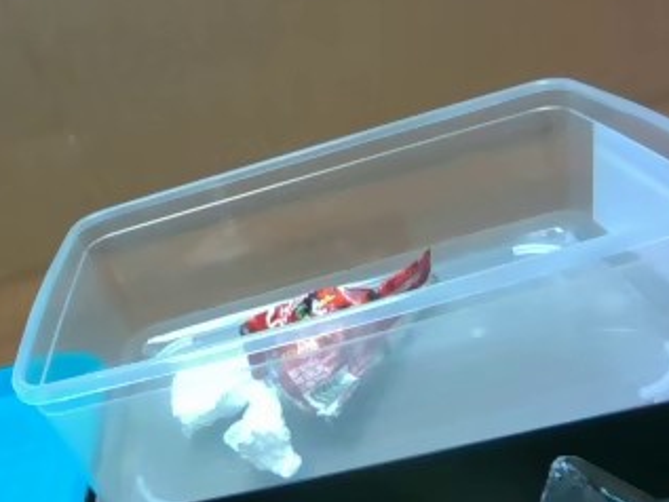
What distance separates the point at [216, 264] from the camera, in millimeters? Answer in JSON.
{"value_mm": 447}
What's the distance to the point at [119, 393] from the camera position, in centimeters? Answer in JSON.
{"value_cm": 26.7}
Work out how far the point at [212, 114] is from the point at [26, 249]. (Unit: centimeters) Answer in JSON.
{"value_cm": 22.3}
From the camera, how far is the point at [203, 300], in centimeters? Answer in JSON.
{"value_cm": 45.9}
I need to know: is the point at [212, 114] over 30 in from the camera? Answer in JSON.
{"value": false}
